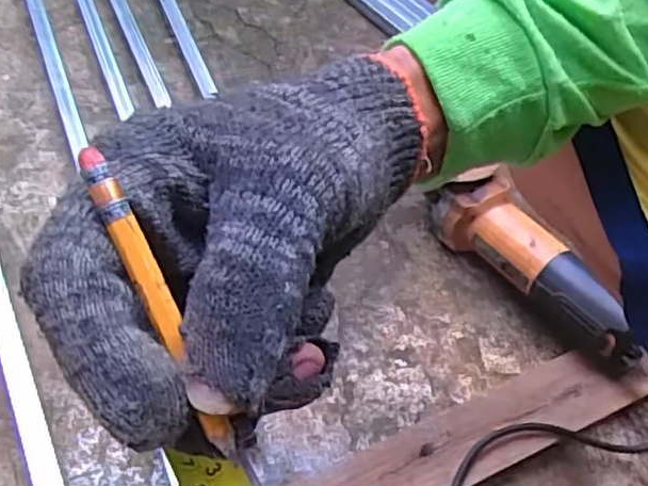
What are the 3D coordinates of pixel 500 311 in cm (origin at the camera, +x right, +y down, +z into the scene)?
(16.8, 6.6, 66.7)

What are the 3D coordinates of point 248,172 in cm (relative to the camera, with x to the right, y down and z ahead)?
(-2.0, -1.9, 18.4)

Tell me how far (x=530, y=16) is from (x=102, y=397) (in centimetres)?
19.9

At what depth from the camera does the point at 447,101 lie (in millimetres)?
249

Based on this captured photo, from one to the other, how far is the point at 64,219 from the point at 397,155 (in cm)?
11.2

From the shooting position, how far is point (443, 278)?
27.00 inches

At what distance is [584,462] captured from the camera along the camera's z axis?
570 millimetres

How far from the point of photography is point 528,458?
555 millimetres

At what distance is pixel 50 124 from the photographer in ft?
2.555

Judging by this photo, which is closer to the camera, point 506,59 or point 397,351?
point 506,59

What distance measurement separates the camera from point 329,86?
0.723ft

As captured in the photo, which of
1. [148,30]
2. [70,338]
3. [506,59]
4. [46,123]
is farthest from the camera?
[148,30]

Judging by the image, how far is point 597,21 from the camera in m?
0.268

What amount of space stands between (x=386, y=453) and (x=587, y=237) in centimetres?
24.6

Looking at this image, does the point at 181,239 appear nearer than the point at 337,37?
Yes

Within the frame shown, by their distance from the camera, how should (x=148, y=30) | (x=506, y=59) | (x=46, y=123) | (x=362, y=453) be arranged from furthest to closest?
(x=148, y=30) → (x=46, y=123) → (x=362, y=453) → (x=506, y=59)

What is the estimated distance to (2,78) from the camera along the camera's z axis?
2.697ft

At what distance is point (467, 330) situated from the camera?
64.7 cm

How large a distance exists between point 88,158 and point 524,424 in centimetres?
47.6

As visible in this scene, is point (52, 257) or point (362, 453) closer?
point (52, 257)

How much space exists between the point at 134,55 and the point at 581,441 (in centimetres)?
66.3

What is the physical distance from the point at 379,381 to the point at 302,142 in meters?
0.442

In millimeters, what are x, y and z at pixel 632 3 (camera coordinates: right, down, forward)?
(123, -96, 280)
